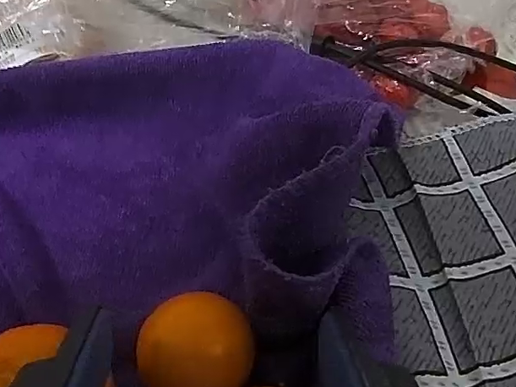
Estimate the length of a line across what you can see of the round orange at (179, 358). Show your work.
Actual span ≈ 3.2 cm
Edge pixels: (141, 381), (247, 320)
Apparent span = sqrt((247 - 141)^2 + (381 - 320)^2) = 122 px
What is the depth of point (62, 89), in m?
0.236
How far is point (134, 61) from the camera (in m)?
0.232
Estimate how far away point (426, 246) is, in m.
0.179
